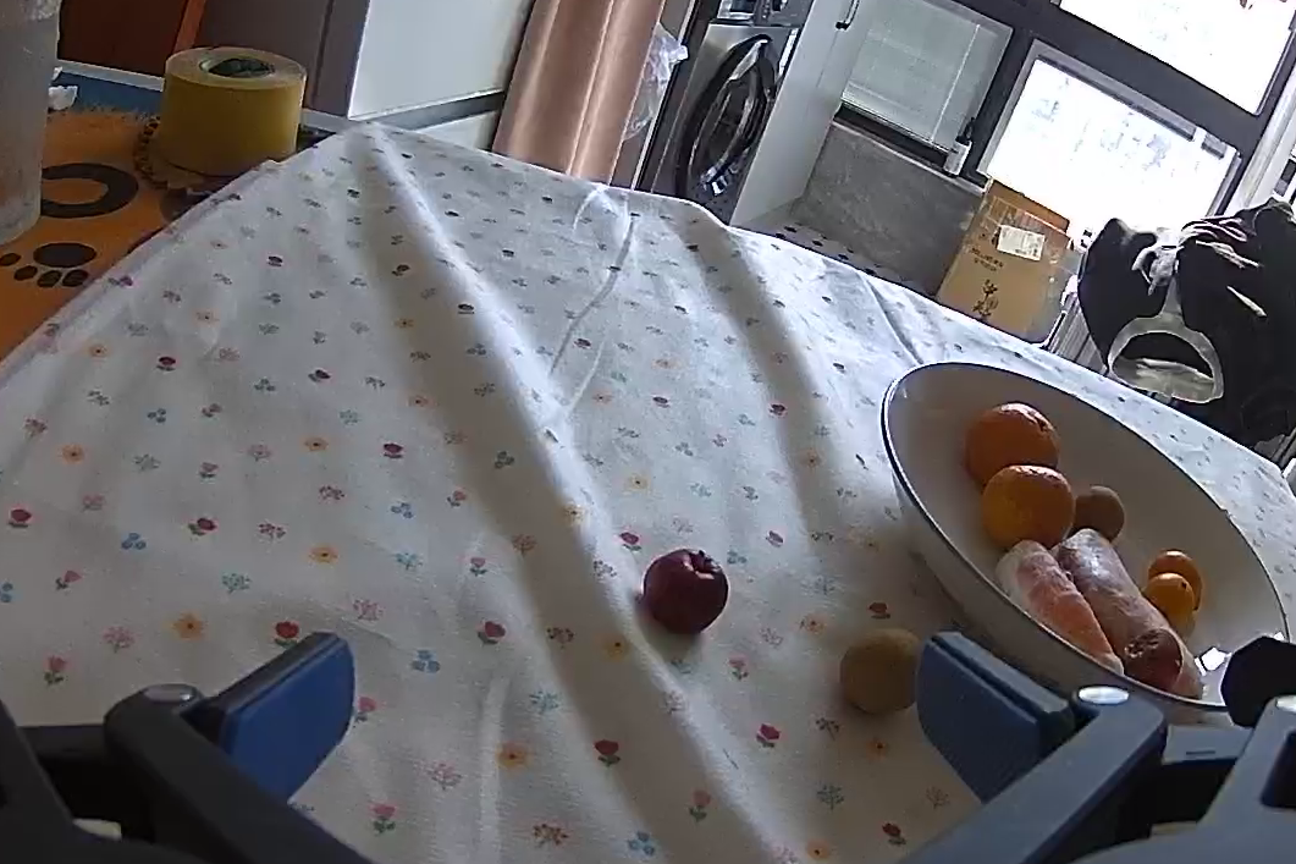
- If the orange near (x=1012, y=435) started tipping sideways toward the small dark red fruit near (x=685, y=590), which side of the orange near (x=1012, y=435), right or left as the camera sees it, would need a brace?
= left
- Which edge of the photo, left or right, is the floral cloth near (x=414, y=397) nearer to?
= left
